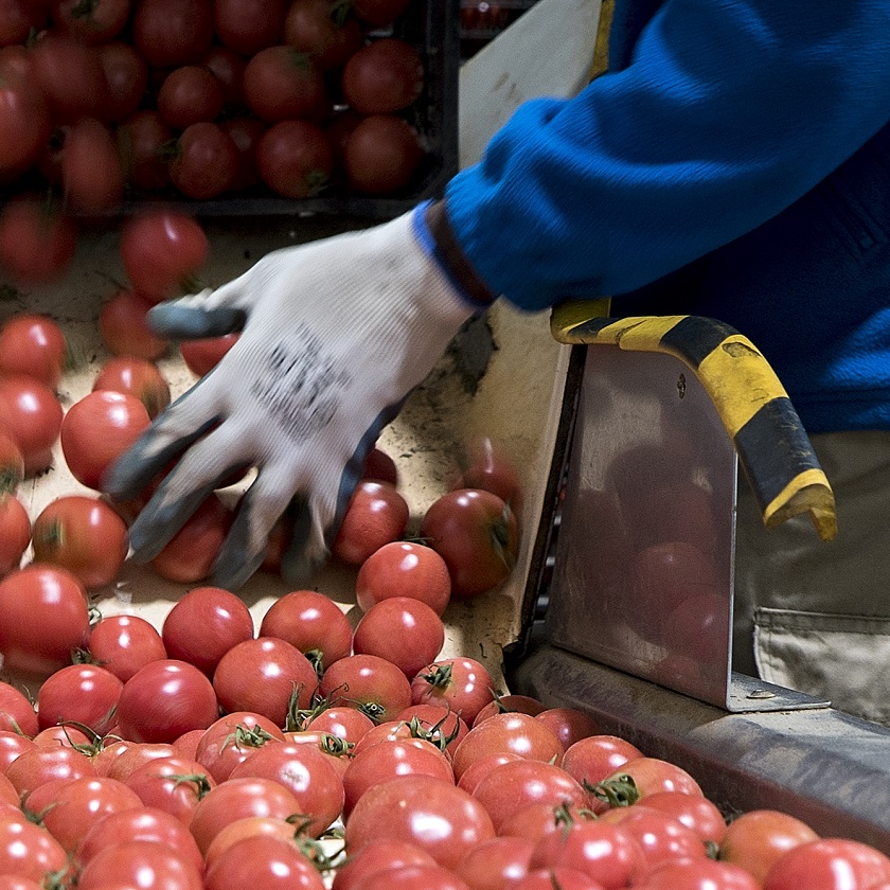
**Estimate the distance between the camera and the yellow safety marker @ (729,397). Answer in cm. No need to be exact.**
roughly 97 cm

